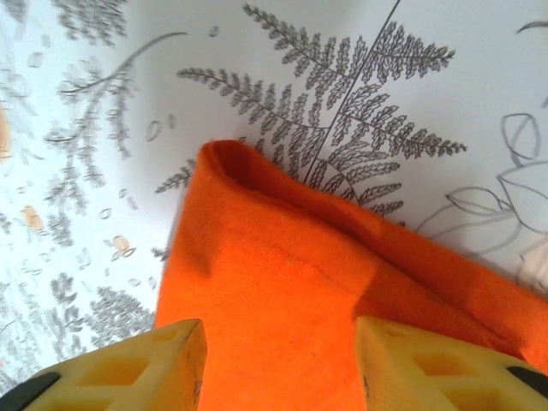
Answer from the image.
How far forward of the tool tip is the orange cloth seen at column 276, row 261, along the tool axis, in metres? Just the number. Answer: 0.009
